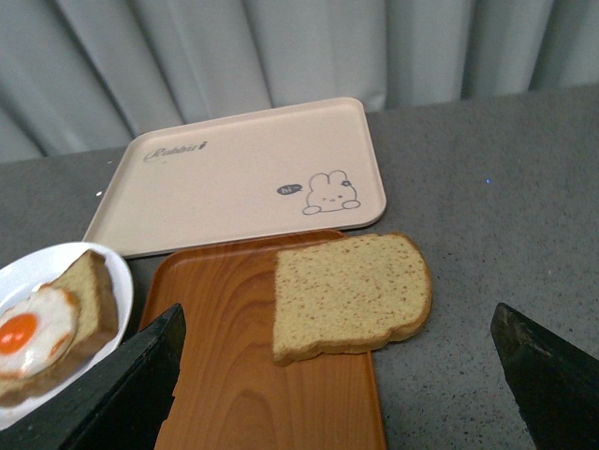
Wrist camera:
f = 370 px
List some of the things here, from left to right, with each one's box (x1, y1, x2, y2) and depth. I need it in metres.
white plate: [0, 242, 133, 430]; 0.428 m
bread slice: [0, 249, 118, 406]; 0.378 m
fried egg: [0, 286, 80, 379]; 0.343 m
beige rabbit tray: [83, 98, 386, 257]; 0.498 m
brown wooden tray: [140, 231, 386, 450]; 0.318 m
bread slice: [273, 232, 431, 365]; 0.323 m

